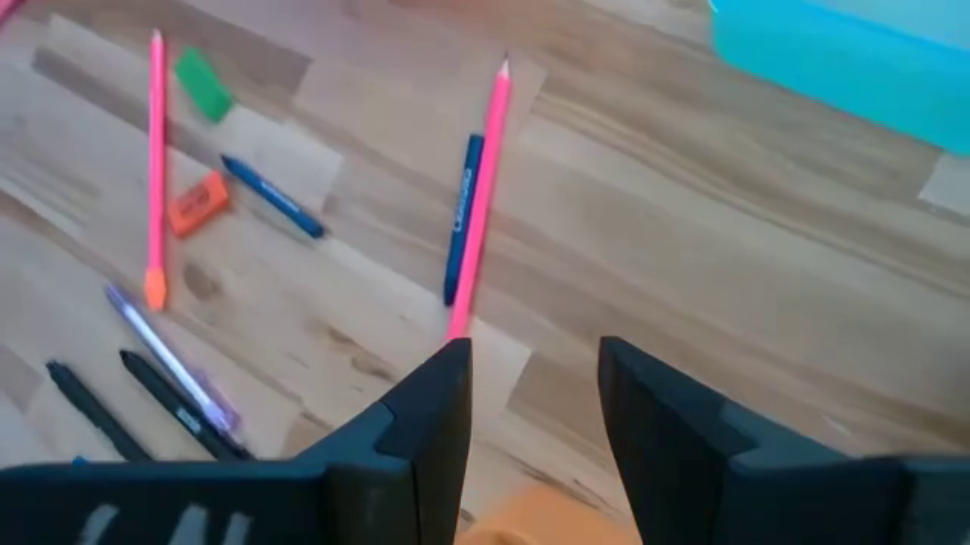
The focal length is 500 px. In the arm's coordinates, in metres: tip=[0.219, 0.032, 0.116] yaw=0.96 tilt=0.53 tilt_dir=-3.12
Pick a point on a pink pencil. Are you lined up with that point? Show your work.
Pink pencil: pixel (156, 285)
Spot straight below the gripper: (607, 330)
Error right in the image ≈ -0.274 m
Error up in the image ≈ 0.024 m
Image right, in the arm's axes = (cos(yaw), sin(yaw)) = (cos(0.96), sin(0.96)) = (0.574, 0.819)
Image up, in the arm's axes = (-sin(yaw), cos(yaw)) = (-0.819, 0.574)
Move = error right × image right + error up × image up = -0.274 × (0.574, 0.819) + 0.024 × (-0.819, 0.574) = (-0.177, -0.211) m
Goal = tip + move = (0.219, 0.032) + (-0.177, -0.211) = (0.042, -0.179) m
Length of the move = √((-0.177)² + (-0.211)²) = 0.275 m
Lined up (within 0.02 m)? 0.275 ≥ 0.02, so no
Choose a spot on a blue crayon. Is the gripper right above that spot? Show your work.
Blue crayon: pixel (476, 143)
Spot straight below the gripper: (607, 330)
Error right in the image ≈ -0.064 m
Error up in the image ≈ 0.095 m
Image right, in the arm's axes = (cos(yaw), sin(yaw)) = (cos(0.96), sin(0.96)) = (0.574, 0.819)
Image up, in the arm's axes = (-sin(yaw), cos(yaw)) = (-0.819, 0.574)
Move = error right × image right + error up × image up = -0.064 × (0.574, 0.819) + 0.095 × (-0.819, 0.574) = (-0.115, 0.002) m
Goal = tip + move = (0.219, 0.032) + (-0.115, 0.002) = (0.104, 0.034) m
Length of the move = √((-0.115)² + 0.002²) = 0.115 m
Lined up (within 0.02 m)? 0.115 ≥ 0.02, so no
